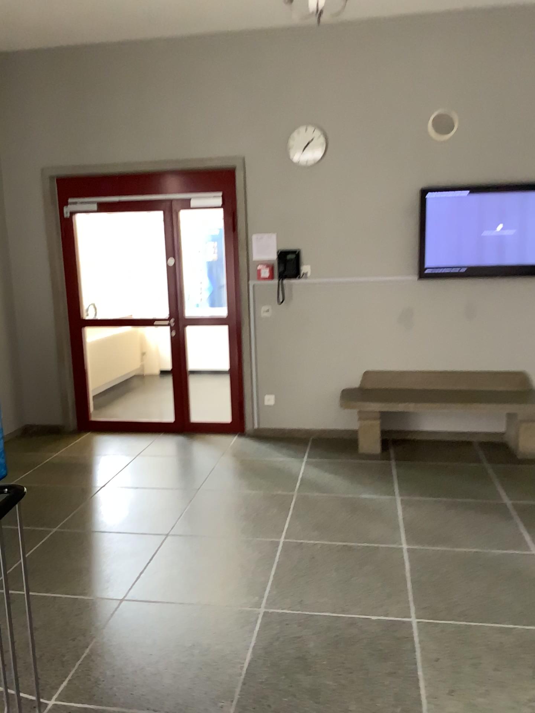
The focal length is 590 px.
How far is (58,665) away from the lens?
241cm

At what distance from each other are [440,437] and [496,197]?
199 cm

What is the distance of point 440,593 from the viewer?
9.26 ft

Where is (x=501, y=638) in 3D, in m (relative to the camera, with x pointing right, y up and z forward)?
(0.99, -1.21, 2.49)

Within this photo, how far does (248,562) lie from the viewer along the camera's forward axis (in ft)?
10.4

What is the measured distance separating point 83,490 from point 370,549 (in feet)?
6.89

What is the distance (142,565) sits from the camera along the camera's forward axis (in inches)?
125

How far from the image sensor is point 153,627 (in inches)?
104

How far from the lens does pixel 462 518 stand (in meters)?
3.61

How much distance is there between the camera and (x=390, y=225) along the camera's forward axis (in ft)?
16.4

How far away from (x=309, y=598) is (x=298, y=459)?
2016mm

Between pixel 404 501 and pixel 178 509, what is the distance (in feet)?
4.85

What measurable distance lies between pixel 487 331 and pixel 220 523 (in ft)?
9.23

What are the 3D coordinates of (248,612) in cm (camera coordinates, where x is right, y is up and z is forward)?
(-8, -121, 272)

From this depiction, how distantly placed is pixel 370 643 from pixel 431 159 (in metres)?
3.84

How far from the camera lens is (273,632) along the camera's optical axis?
257 centimetres

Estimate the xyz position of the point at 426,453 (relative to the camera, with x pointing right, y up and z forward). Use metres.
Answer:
(1.28, -0.84, 4.73)

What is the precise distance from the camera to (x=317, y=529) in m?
3.54
